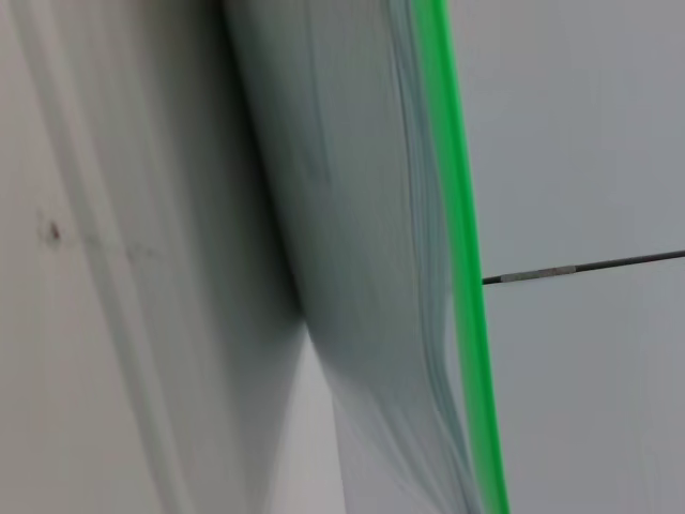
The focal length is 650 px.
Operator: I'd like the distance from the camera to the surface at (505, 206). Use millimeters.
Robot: 414 millimeters
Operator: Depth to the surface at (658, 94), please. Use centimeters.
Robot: 39.4 centimeters
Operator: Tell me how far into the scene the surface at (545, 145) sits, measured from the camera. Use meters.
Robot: 0.403 meters
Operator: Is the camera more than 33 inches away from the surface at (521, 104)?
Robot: No
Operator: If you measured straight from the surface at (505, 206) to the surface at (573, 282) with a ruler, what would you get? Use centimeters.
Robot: 6.9 centimeters
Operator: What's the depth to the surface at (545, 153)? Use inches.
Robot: 15.9 inches
